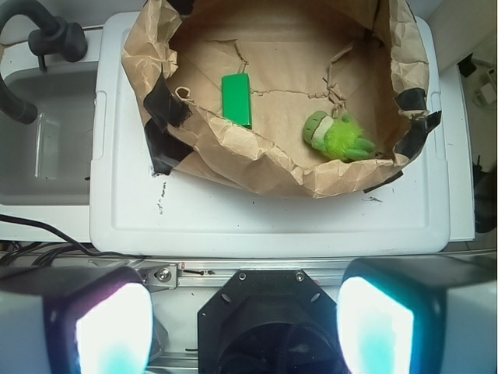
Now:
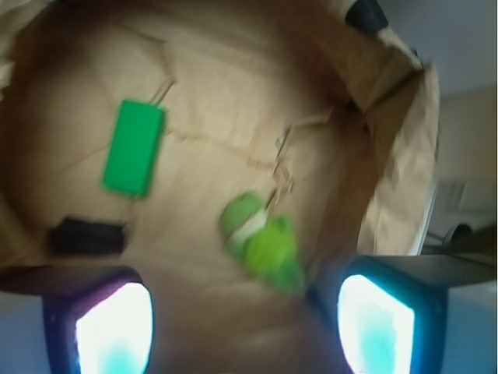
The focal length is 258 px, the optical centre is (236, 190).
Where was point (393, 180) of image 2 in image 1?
[397, 42]
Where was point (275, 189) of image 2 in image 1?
[334, 106]
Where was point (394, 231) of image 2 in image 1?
[411, 69]
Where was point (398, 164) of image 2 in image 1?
[396, 32]
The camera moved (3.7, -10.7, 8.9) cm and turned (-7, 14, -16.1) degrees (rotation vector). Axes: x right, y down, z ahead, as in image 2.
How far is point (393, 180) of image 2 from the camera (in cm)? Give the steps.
Match in image 1: (397, 42)
Lens distortion: too large to triangulate
Estimated depth ≈ 12.5 cm
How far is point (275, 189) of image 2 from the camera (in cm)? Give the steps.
Match in image 1: (334, 106)
Lens distortion: small
With the camera's turn undone = (334, 106) rotated by (7, -14, 16.1) degrees = (293, 99)
Shift in y = 99 - 189 = -90 px
Pixels from centre = 99 - 190 = -91 px
Depth = (focal length × move down - pixels from centre × move ahead) / shift = (258 × (-10.7) - (-91) × 8.9) / (-90) = (-2760.6 - (-809.9)) / (-90) = -1950.7 / (-90) = 21.7 cm
